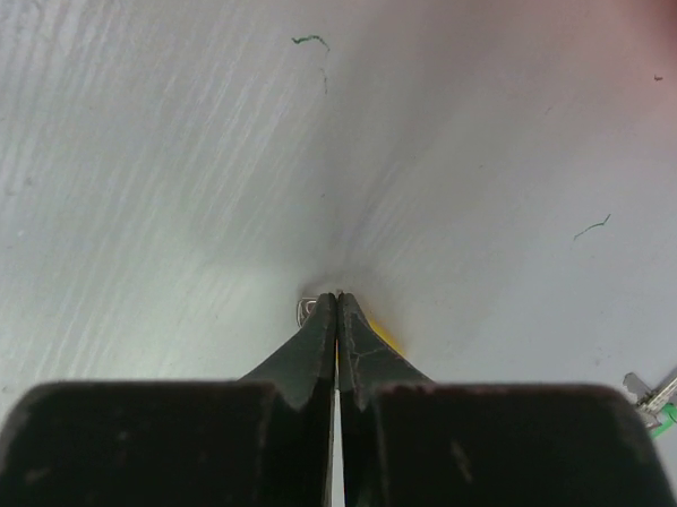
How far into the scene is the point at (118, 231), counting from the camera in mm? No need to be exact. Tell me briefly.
The distance from the camera to the point at (118, 231) is 138 mm.

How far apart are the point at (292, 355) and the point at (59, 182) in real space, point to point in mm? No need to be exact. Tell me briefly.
The distance of the point at (292, 355) from the point at (59, 182) is about 90 mm.

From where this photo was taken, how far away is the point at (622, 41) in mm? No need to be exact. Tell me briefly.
Looking through the camera, the point at (622, 41) is about 144 mm away.

